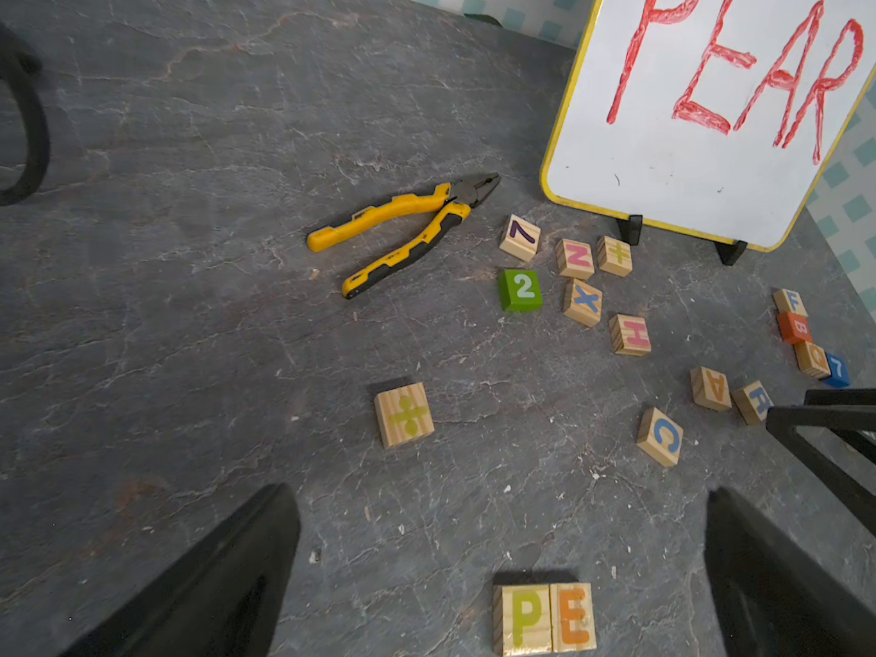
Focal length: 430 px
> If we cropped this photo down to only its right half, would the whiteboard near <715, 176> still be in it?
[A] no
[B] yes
B
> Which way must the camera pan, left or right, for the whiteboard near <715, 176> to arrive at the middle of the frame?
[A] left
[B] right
B
